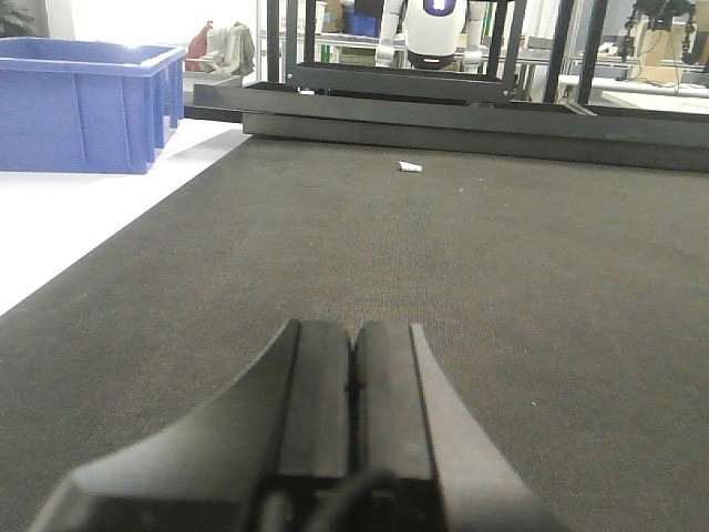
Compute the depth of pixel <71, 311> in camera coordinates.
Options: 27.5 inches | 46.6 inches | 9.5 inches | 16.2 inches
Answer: 16.2 inches
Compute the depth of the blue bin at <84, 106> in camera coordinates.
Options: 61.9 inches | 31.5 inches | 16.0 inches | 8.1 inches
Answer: 31.5 inches
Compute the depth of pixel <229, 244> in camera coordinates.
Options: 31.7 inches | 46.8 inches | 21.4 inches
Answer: 21.4 inches
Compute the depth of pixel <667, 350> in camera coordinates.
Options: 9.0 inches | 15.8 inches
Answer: 15.8 inches
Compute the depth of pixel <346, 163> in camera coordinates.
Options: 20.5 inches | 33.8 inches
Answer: 33.8 inches
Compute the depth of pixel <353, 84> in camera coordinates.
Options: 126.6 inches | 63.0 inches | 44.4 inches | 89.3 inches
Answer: 63.0 inches
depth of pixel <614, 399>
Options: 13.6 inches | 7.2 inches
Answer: 13.6 inches
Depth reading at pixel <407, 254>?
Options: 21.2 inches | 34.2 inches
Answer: 21.2 inches
